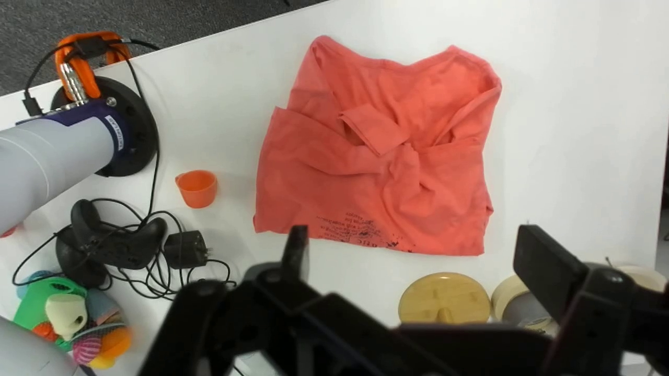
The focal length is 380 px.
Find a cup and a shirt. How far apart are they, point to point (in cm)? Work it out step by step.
Cup: pixel (197, 188), depth ≈ 61.8 cm
Shirt: pixel (356, 178), depth ≈ 59.8 cm
Offset in the image plane ≈ 25.5 cm
Depth offset = 61.8 - 59.8 = 2.0 cm
Total distance = √(offset in the image plane² + depth offset²) = √(25.5² + 2.0²) = 25.6 cm
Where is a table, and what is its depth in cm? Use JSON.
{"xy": [575, 157], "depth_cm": 57.9}
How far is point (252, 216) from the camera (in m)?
0.67
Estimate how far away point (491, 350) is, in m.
0.09
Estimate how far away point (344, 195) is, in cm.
61.1
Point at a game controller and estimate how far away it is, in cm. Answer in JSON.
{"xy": [125, 250], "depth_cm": 64.7}
